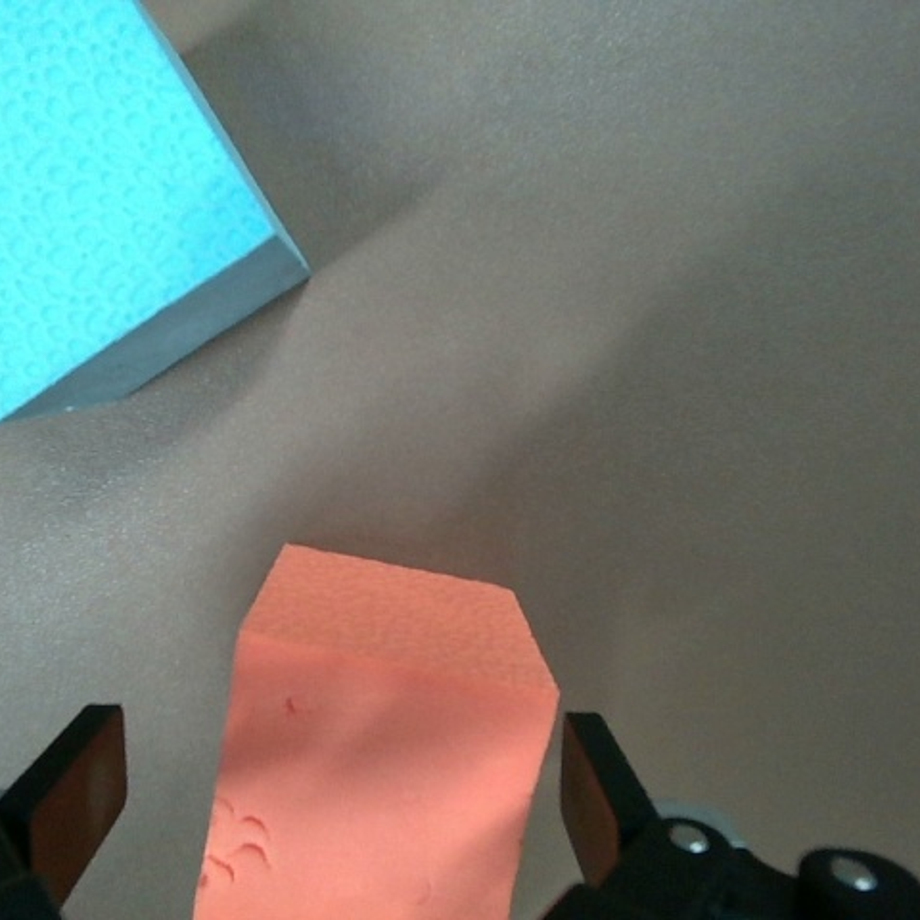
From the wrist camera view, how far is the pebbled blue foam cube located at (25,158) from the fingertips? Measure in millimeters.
I'd put it at 130 millimeters.
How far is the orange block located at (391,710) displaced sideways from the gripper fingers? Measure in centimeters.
1 centimeter right or so.
